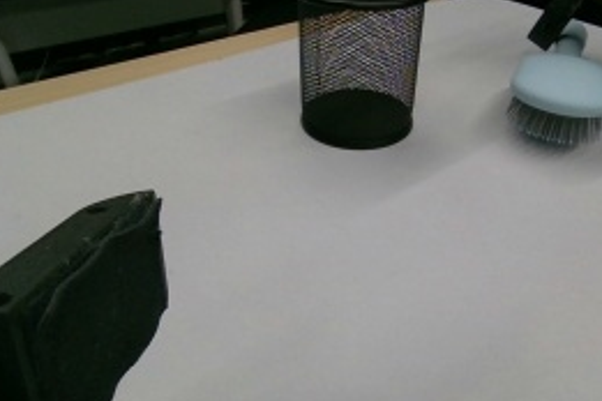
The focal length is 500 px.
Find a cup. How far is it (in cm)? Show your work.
Pixel: (374, 40)
Endpoints: (301, 57), (418, 57)
Span in pixels = 418 − 301 = 117 px
Physical span ≈ 7.7 cm
Depth = focal length × physical span ÷ span in pixels = 500 × 7.7 ÷ 117 = 32.9 cm
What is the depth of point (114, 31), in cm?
159.6
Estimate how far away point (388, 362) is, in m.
0.214
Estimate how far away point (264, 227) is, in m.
0.280
